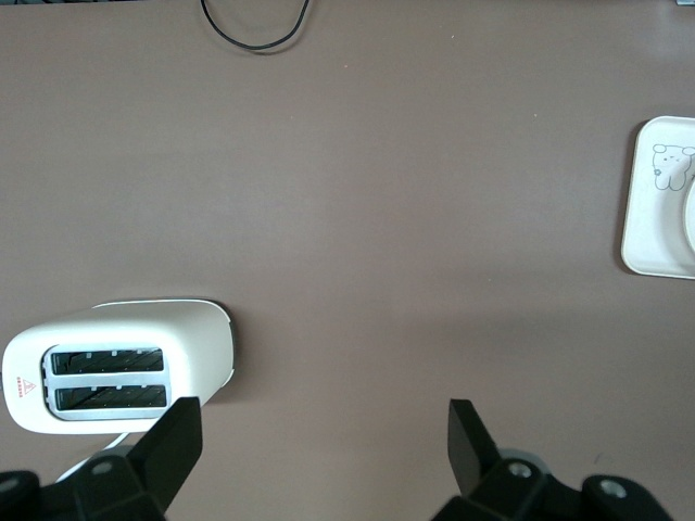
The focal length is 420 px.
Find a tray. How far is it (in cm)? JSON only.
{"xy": [659, 217], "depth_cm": 59.3}
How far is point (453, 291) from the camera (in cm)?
60.9
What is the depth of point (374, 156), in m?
0.60
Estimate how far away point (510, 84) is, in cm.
59.0
